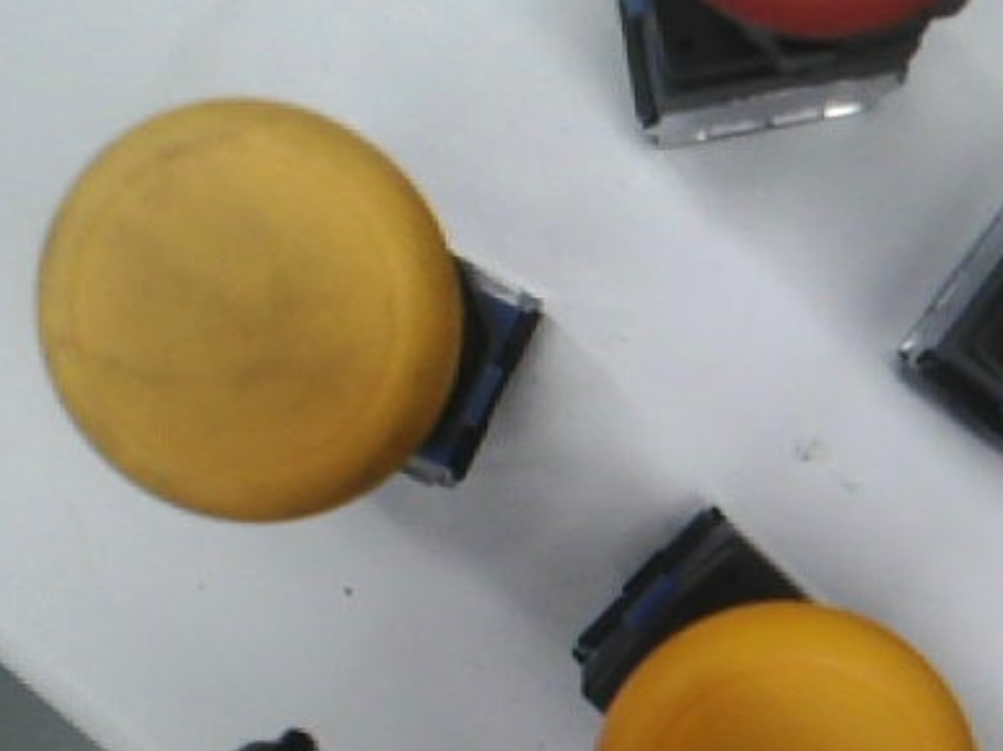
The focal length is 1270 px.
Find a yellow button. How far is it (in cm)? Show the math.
Location: (252, 306)
Edges: (40, 310), (460, 310)
Span in the image = 460 - 40 = 420 px
Actual span ≈ 3.7 cm
Depth = focal length * actual span / span in the image = 1270 * 3.7 / 420 = 11.2 cm
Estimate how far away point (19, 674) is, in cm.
19.6
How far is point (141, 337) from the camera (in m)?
0.12
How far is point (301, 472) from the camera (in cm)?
11.8
